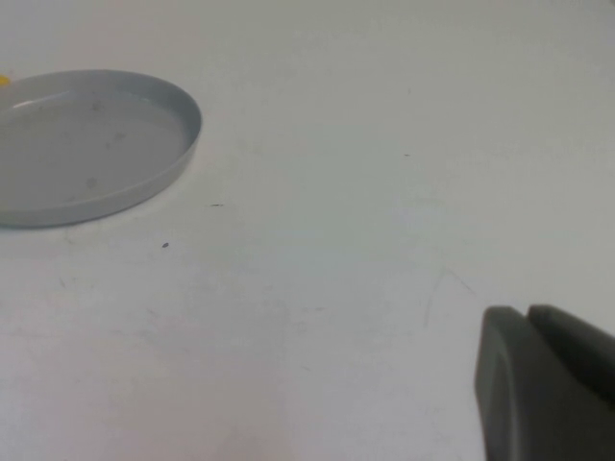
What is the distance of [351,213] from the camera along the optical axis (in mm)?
387

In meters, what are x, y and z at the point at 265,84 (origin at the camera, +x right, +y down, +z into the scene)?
(-0.030, -0.136, 0.518)

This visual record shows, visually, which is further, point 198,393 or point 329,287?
point 329,287

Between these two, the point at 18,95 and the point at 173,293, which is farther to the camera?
the point at 18,95

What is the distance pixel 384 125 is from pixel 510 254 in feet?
0.540

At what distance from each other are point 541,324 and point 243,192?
30.6 centimetres

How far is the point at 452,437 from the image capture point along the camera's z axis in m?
0.267

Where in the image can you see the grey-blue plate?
[86, 144]

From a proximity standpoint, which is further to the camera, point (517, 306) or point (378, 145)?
point (378, 145)

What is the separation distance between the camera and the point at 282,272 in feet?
1.121

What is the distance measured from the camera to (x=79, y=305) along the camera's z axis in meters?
0.313

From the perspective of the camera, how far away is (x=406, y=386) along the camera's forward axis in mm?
287

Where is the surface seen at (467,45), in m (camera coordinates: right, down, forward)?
(0.176, -0.200, 0.609)

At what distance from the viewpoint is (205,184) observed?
40.1 centimetres

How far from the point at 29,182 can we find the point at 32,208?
0.052 meters

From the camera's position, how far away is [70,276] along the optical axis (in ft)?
1.079

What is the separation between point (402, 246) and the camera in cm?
36.5

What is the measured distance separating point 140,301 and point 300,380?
3.93 inches
